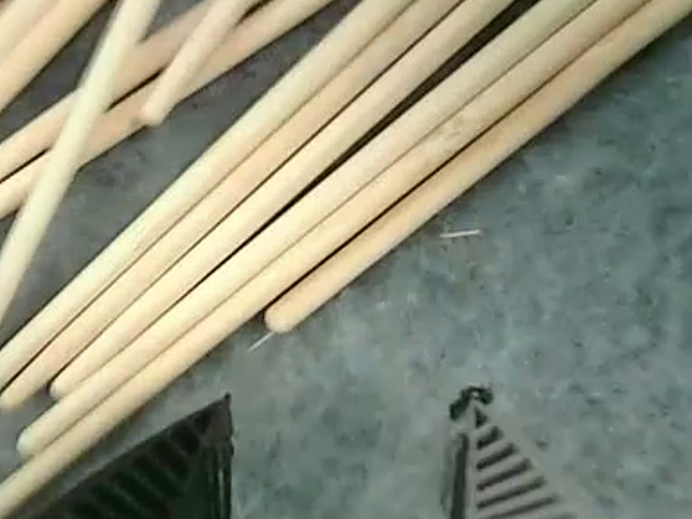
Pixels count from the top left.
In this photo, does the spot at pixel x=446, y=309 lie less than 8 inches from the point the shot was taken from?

yes

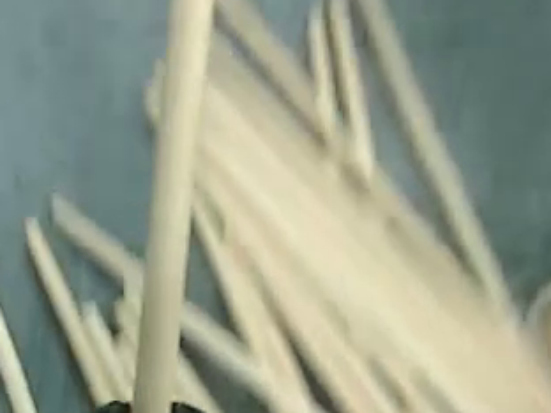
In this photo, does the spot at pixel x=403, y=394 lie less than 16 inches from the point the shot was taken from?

yes

